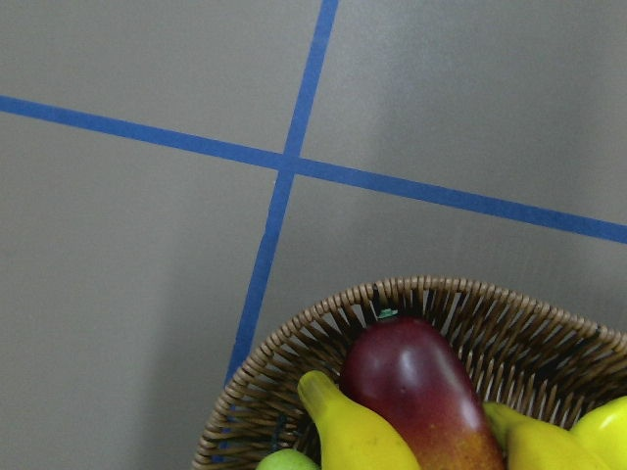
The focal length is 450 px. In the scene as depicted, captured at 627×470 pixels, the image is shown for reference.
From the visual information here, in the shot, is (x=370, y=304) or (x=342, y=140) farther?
(x=342, y=140)

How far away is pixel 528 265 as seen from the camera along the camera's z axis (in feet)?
0.809

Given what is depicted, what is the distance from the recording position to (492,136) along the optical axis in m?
0.253

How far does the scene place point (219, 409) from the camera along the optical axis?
214mm

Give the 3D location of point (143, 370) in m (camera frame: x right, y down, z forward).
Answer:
(-0.098, 0.079, 0.259)

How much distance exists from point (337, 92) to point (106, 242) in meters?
0.162

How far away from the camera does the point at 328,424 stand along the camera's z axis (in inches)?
6.86

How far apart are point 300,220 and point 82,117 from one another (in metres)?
0.147

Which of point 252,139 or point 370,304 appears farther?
point 252,139

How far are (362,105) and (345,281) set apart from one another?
0.334ft

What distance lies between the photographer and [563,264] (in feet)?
0.804

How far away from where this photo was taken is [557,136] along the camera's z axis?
0.250m

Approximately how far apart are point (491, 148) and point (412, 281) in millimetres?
97

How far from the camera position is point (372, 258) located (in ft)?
0.831

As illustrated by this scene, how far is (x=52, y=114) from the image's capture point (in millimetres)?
275

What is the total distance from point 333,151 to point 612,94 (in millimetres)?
158

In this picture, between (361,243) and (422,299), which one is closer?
(422,299)

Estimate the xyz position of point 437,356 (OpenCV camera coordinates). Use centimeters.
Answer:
(5.3, 5.3, 19.3)

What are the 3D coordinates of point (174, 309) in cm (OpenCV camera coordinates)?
(-8.0, 4.4, 26.0)

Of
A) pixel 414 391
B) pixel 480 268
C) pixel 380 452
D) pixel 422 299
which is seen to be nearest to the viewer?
pixel 380 452

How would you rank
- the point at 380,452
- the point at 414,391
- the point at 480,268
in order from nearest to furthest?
the point at 380,452, the point at 414,391, the point at 480,268

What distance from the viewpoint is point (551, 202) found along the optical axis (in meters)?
0.248

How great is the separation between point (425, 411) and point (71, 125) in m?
0.254
